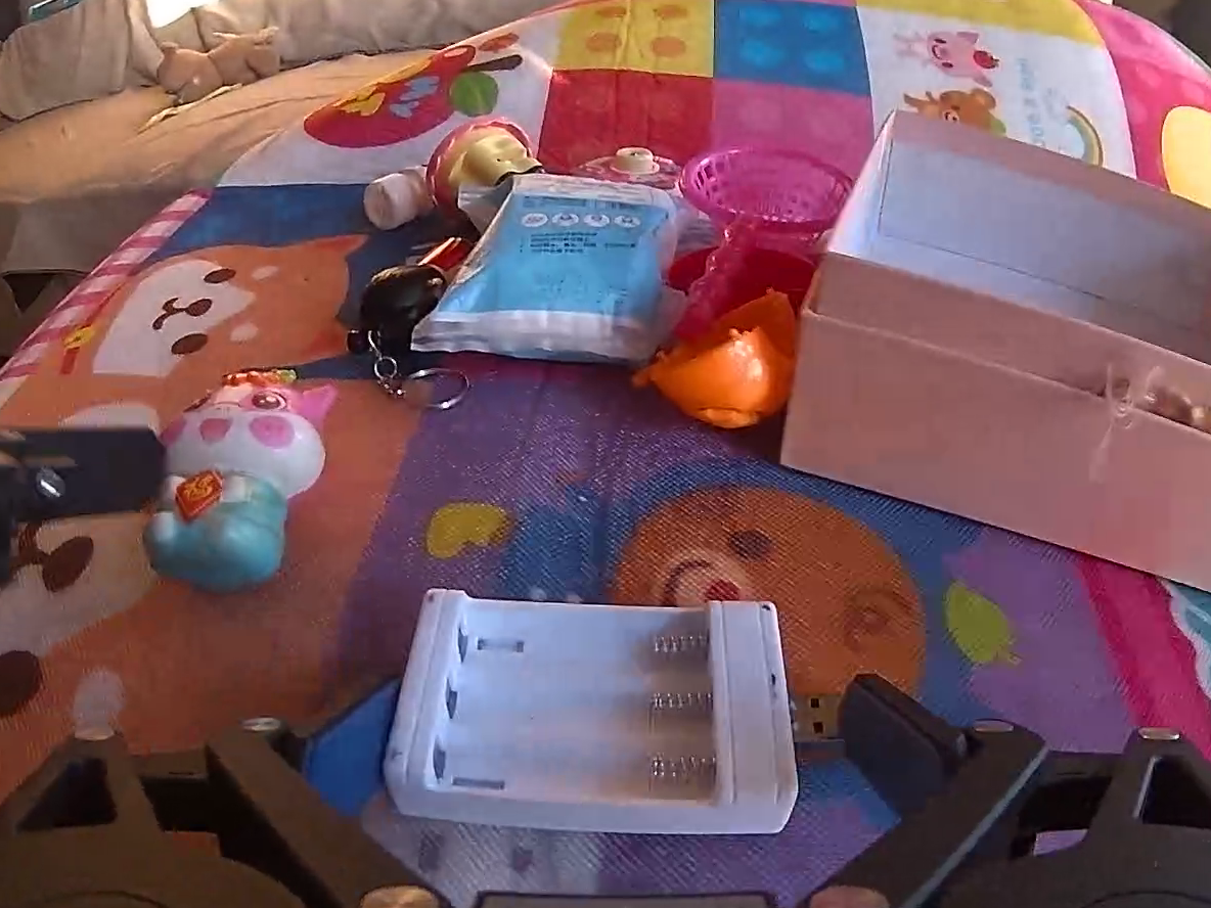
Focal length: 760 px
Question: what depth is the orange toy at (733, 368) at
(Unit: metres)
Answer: 0.201 m.

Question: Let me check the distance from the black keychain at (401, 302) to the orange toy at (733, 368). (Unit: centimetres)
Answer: 11.7 cm.

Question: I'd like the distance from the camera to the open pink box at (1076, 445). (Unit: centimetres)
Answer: 17.2 cm.

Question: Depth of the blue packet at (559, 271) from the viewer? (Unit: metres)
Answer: 0.235 m.

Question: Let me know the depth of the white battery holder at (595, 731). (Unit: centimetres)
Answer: 12.3 cm.

